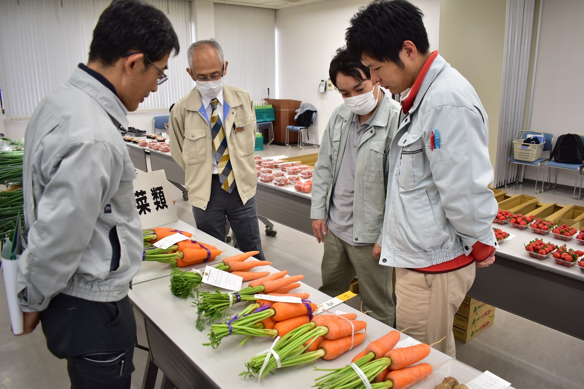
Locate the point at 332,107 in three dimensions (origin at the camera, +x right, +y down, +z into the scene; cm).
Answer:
(99, -214, 963)

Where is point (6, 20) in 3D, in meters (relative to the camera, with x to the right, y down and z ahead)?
(-5.35, -3.26, 7.38)

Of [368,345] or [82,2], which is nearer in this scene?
[368,345]

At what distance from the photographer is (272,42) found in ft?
36.2

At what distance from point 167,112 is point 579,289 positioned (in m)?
9.47

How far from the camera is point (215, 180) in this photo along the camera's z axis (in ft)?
7.94

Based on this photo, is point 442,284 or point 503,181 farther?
point 503,181

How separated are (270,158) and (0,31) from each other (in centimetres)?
663

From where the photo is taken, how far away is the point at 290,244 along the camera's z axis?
4250 mm

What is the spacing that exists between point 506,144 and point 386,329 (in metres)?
5.66

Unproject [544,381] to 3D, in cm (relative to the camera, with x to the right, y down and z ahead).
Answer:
(141, 105, 220)

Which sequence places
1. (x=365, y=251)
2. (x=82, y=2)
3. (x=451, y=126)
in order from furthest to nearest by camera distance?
(x=82, y=2)
(x=365, y=251)
(x=451, y=126)

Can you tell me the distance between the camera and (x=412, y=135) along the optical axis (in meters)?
1.32

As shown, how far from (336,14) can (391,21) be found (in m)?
8.67

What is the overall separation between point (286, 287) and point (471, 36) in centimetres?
549

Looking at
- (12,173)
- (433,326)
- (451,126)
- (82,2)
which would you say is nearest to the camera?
(451,126)

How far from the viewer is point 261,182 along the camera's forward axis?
11.3 feet

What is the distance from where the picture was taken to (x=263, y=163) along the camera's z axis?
12.9ft

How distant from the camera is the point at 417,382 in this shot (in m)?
1.13

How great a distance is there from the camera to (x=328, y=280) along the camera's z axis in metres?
2.14

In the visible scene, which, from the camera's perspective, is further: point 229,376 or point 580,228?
point 580,228

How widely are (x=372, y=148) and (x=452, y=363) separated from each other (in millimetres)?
960

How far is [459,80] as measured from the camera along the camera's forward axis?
127 cm
